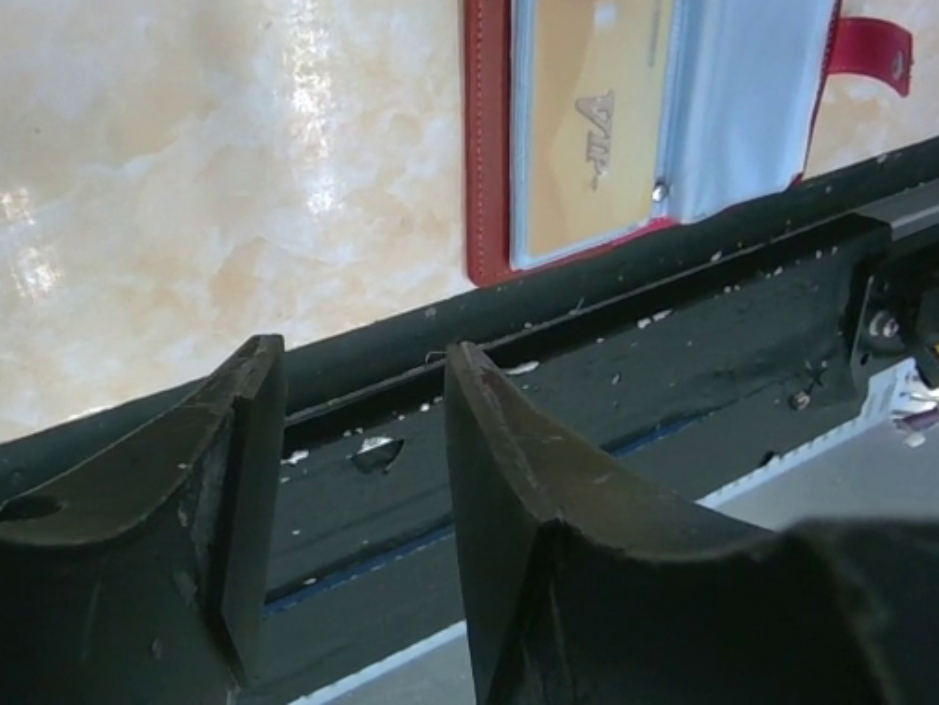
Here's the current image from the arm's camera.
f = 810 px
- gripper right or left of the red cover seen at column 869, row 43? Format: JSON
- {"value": "left"}
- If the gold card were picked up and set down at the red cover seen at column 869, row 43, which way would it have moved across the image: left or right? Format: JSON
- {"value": "right"}
